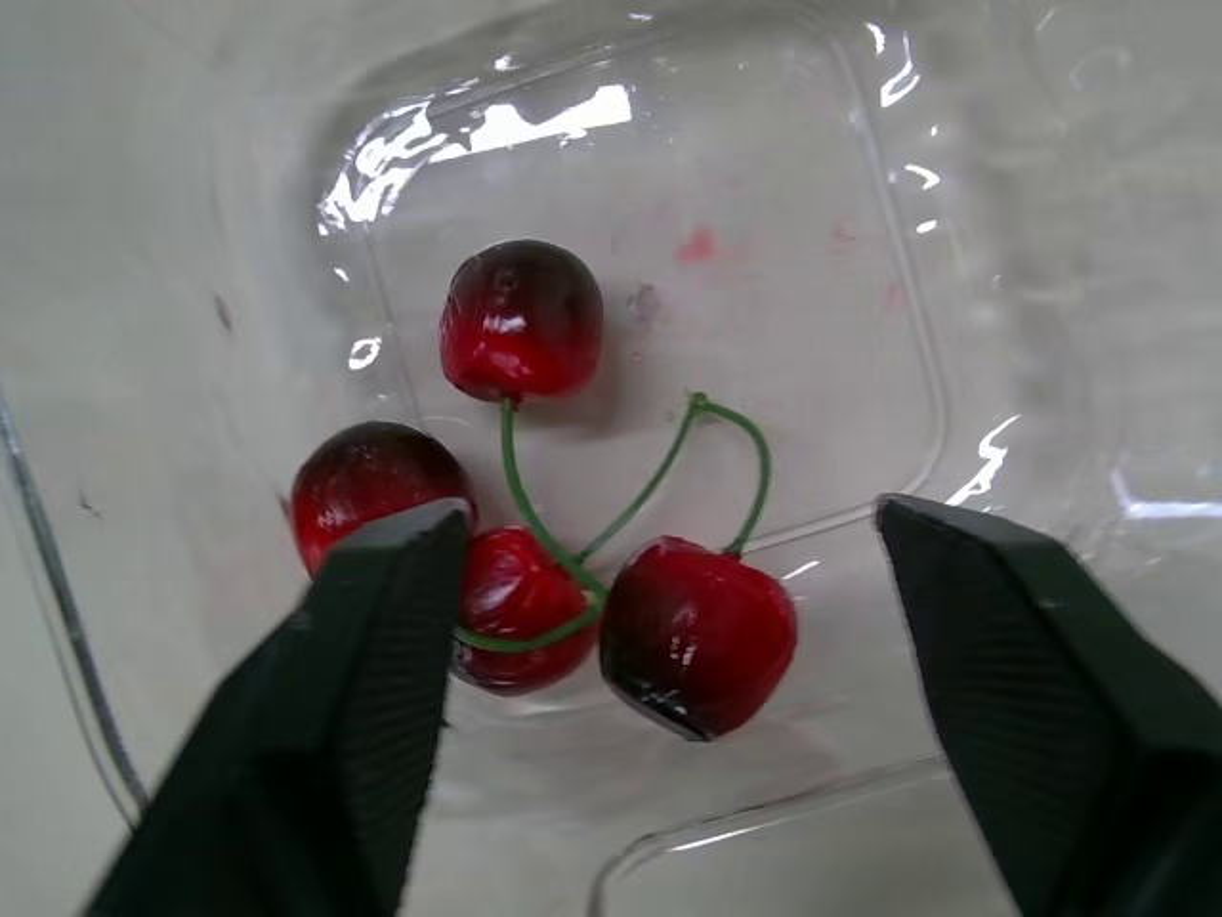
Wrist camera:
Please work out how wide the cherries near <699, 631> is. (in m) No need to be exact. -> I'd put it at 0.03 m.
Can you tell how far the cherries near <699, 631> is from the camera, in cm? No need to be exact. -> That's 11 cm.
